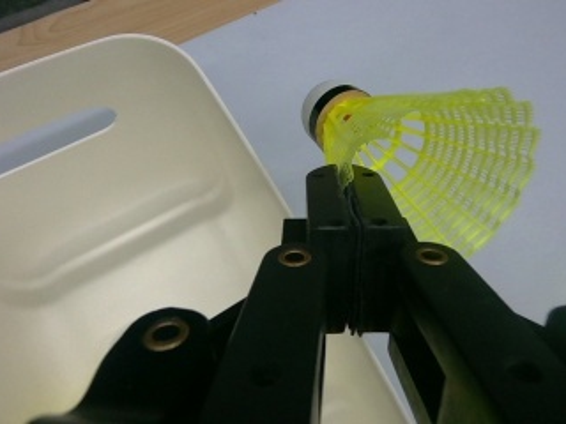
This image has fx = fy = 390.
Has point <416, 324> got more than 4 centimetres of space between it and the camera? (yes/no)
yes
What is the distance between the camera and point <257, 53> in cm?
around 35.3 centimetres
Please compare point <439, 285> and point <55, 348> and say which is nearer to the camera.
point <439, 285>
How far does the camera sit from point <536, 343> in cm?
around 5.4 centimetres
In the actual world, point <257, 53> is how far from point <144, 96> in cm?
around 16.7 centimetres
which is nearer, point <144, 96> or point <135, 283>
point <144, 96>
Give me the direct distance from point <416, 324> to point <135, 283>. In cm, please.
around 25.6 centimetres
